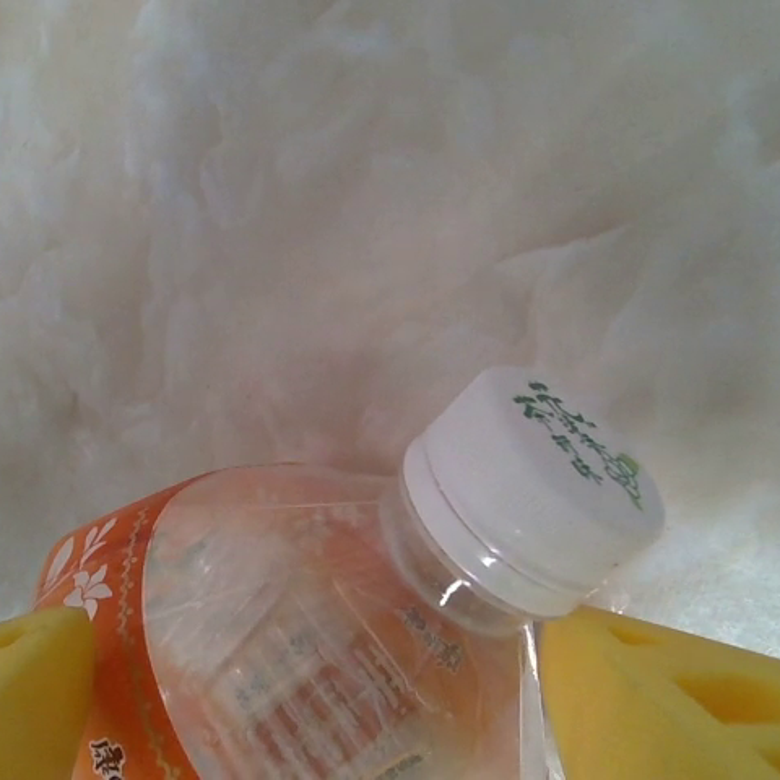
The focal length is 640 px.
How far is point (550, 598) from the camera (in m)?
0.08
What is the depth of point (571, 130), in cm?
11.3
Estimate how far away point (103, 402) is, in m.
0.21
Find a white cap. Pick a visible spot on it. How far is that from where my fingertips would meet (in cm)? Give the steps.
Where the fingertips would meet: pixel (318, 638), depth ≈ 9.3 cm
White cap: pixel (533, 488), depth ≈ 7.9 cm
Forward = object depth - fingertip depth = 7.9 - 9.3 = -1.4 cm
Right of the fingertips ≈ 2.7 cm
Down from the fingertips ≈ -2.4 cm
Total distance = √(forward² + right² + down²) = √((-1.4)² + 2.7² + (-2.4)²) = 3.9 cm
